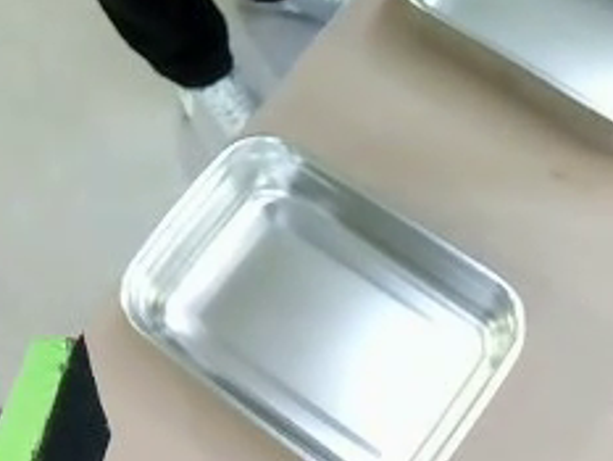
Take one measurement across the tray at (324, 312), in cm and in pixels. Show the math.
Actual size ≈ 12.9 cm
Opposite edges: (251, 416), (393, 213)
Size in pixels = sqrt((393 - 251)^2 + (416 - 213)^2) = 248 px
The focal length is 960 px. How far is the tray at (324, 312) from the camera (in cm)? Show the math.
Distance = focal length * actual size / size in pixels = 960 * 12.9 / 248 = 49.9 cm
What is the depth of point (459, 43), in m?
0.54
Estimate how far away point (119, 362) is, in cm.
50.6
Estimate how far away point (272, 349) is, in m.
0.50
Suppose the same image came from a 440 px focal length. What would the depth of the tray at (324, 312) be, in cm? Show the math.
Distance = focal length * actual size / size in pixels = 440 * 12.9 / 248 = 22.9 cm
